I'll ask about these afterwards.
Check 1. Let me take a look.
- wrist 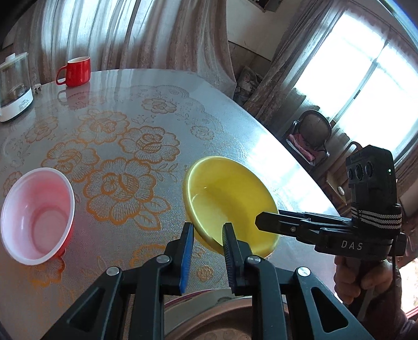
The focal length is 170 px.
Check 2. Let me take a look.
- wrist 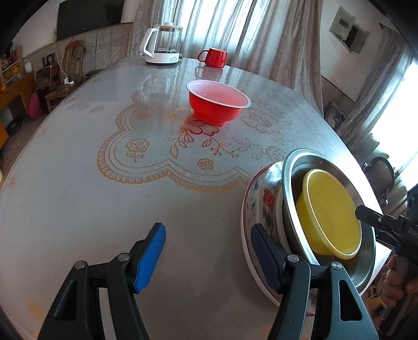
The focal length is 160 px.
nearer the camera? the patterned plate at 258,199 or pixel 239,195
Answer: the patterned plate at 258,199
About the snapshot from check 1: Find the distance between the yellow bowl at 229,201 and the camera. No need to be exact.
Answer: approx. 193 millimetres
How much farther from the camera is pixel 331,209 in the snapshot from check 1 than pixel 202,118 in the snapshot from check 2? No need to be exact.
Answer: 141 millimetres
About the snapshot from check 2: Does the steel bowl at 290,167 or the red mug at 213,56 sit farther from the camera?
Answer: the red mug
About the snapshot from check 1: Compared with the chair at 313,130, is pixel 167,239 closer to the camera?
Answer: yep
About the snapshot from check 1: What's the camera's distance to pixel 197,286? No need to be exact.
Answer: approx. 159 millimetres
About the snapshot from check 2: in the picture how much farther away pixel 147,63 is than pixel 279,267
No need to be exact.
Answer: approx. 373 millimetres
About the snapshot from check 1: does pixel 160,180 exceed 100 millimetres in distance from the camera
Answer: yep
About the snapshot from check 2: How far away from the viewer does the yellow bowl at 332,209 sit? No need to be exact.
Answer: approx. 165 millimetres
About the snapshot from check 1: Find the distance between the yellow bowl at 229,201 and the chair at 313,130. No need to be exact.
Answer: approx. 2069 millimetres
